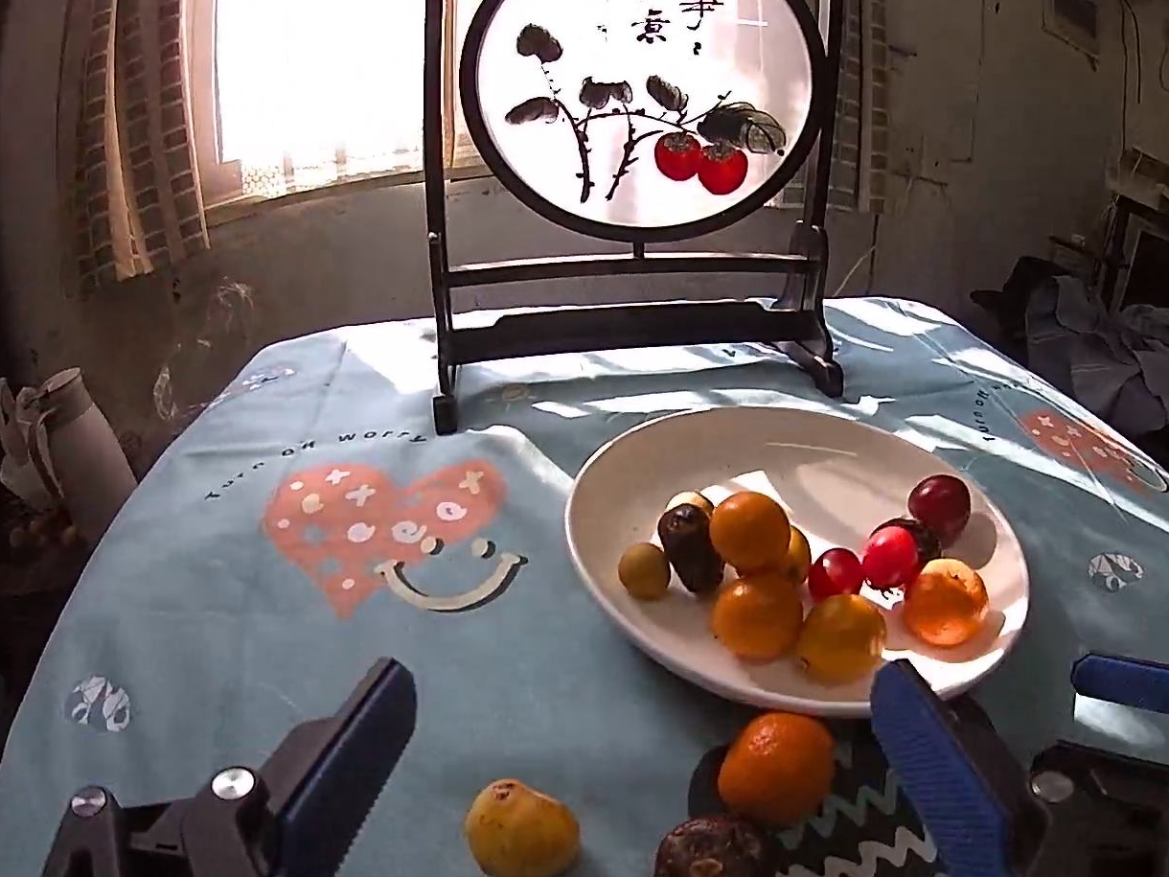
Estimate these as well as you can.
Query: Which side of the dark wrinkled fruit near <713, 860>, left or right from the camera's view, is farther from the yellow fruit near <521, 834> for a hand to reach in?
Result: Right
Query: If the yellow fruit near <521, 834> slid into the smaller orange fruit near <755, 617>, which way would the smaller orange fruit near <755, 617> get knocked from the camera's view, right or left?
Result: Right
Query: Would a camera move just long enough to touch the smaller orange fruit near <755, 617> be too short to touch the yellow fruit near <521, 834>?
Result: No
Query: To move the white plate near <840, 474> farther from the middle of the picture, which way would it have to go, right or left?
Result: Right
